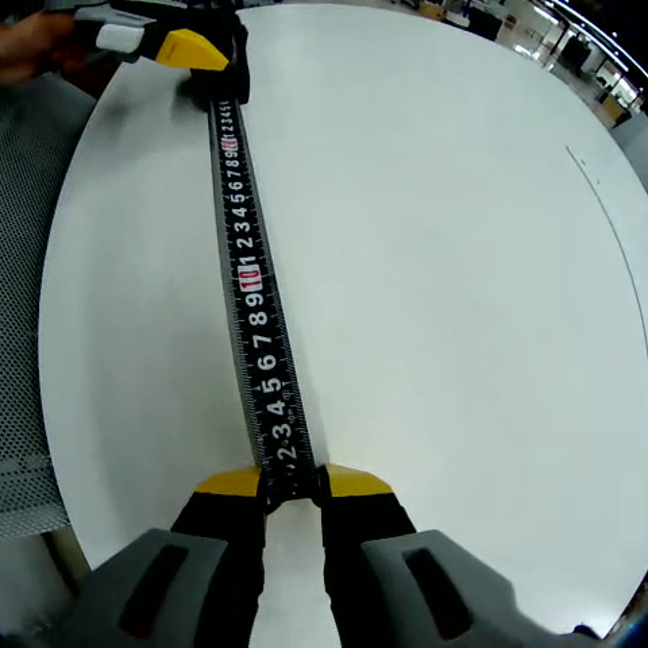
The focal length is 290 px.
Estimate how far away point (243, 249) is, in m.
0.132
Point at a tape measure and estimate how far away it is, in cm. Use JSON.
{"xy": [262, 344], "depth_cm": 12.2}
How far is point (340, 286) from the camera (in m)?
0.144
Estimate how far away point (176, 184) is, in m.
0.161
